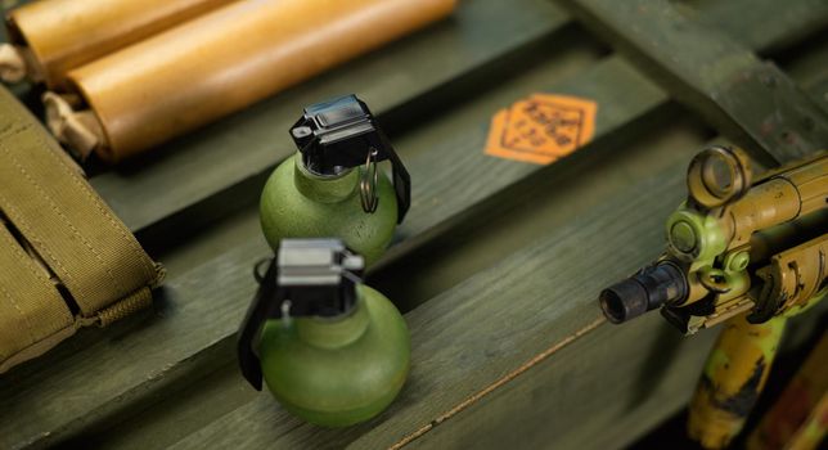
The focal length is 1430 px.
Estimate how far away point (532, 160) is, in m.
0.776
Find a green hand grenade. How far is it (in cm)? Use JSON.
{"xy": [323, 336], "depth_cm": 60.1}
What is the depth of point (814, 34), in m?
0.871
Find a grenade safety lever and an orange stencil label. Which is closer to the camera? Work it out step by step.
Grenade safety lever: at (298, 292), depth ≈ 57.7 cm
Orange stencil label: at (541, 127), depth ≈ 79.4 cm
Comparison: 57.7 < 79.4
Closer: grenade safety lever
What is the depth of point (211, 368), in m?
0.701
